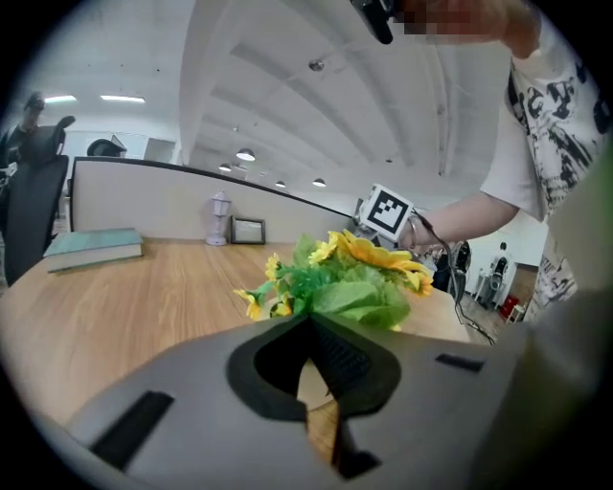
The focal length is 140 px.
| pixel (306, 310) z distance from camera | 11.8 cm |
| camera range to pixel (418, 234) | 21.0 cm |
| lens-to-pixel (210, 243) distance | 45.3 cm |
| depth reading for pixel (223, 199) | 43.1 cm |
| Distance (pixel (418, 234), pixel (210, 243)) | 58.2 cm |
| pixel (306, 292) distance from viewpoint | 12.4 cm |
| pixel (375, 268) vs pixel (276, 133) nearer camera | pixel (375, 268) |
